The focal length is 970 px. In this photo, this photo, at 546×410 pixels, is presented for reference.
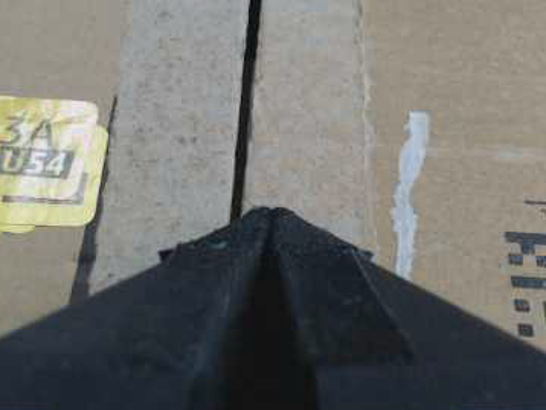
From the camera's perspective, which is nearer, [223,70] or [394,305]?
[394,305]

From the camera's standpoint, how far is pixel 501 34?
19.5cm

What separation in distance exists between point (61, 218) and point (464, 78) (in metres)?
0.081

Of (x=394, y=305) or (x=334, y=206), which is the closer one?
(x=394, y=305)

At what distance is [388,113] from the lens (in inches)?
7.26

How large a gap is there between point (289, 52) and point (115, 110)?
0.036 m

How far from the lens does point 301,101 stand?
0.605ft

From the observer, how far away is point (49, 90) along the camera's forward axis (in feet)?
0.602

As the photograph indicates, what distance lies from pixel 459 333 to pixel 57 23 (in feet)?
0.418

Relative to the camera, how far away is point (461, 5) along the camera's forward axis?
197mm

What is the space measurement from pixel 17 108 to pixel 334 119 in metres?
0.059

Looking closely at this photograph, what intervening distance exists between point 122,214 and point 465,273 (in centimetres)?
6.2

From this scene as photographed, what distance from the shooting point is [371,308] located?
0.096 metres

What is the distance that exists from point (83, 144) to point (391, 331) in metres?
0.103

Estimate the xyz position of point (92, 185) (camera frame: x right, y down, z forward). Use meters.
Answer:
(-0.033, -0.004, 0.175)

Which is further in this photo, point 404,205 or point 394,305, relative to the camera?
point 404,205

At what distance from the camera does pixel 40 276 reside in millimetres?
167

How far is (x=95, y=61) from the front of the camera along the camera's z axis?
187 millimetres

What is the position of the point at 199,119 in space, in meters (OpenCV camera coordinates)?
(-0.014, -0.016, 0.182)

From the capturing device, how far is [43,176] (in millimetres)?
169

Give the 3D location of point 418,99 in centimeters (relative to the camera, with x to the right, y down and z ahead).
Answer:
(2.8, -2.0, 18.6)
